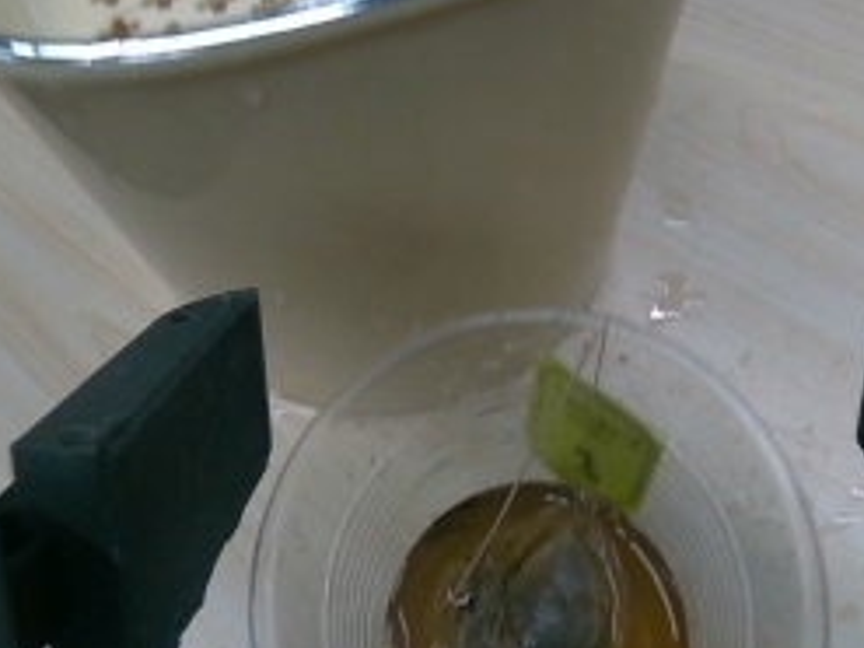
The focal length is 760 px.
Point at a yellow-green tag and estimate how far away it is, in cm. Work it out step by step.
Position in the image: (592, 443)
Opposite edges: (532, 400), (649, 484)
Size in the image = sqrt((649 - 532)^2 + (484 - 400)^2) = 144 px
Real size: about 3.6 cm
Distance = focal length * real size / size in the image = 760 * 3.6 / 144 = 19.0 cm
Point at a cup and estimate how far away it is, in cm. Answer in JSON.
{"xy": [418, 443], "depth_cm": 19.2}
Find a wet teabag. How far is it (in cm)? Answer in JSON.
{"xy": [529, 621], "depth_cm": 14.6}
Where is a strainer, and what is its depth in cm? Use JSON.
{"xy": [323, 50], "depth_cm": 10.3}
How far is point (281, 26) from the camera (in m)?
0.097
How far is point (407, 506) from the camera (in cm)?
18.5
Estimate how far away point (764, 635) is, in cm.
16.9
